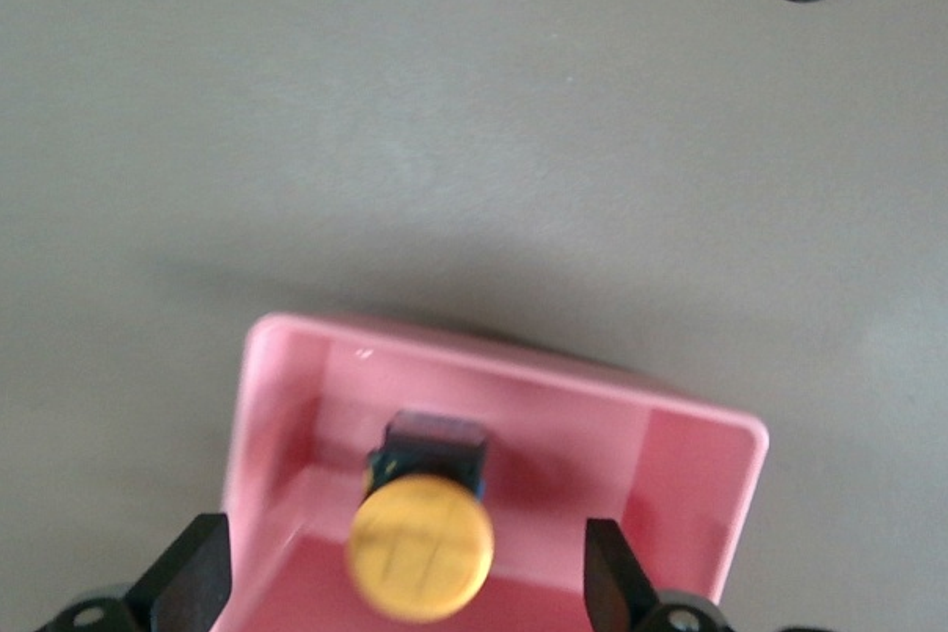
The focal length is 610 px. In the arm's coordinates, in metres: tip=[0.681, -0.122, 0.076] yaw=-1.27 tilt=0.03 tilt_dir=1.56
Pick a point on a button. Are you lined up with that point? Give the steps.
Button: at (419, 548)
Spot straight below the gripper: (412, 533)
Gap right in the picture ~ 0.002 m
Gap up in the picture ~ -0.001 m
Picture right, in the arm's axes = (cos(yaw), sin(yaw)) = (cos(-1.27), sin(-1.27)) = (0.296, -0.955)
Picture up, in the arm's axes = (-sin(yaw), cos(yaw)) = (0.955, 0.296)
Move = gap right * picture right + gap up * picture up = 0.002 * (0.296, -0.955) + (-0.001) * (0.955, 0.296) = (0.000, -0.002) m
Target = tip + move = (0.681, -0.122) + (0.000, -0.002) = (0.681, -0.124) m
Distance to move = sqrt(0.000**2 + (-0.002)**2) = 0.002 m
Lined up (within 0.02 m)? 0.002 < 0.02, so yes
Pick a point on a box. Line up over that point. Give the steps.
Box: at (685, 483)
Spot straight below the gripper: (412, 533)
Gap right in the picture ~ 0.087 m
Gap up in the picture ~ -0.002 m
Picture right, in the arm's axes = (cos(yaw), sin(yaw)) = (cos(-1.27), sin(-1.27)) = (0.296, -0.955)
Picture up, in the arm's axes = (-sin(yaw), cos(yaw)) = (0.955, 0.296)
Move = gap right * picture right + gap up * picture up = 0.087 * (0.296, -0.955) + (-0.002) * (0.955, 0.296) = (0.024, -0.084) m
Target = tip + move = (0.681, -0.122) + (0.024, -0.084) = (0.705, -0.206) m
Distance to move = sqrt(0.024**2 + (-0.084)**2) = 0.087 m
Lined up before the move (within 0.02 m)? 0.087 >= 0.02, so no
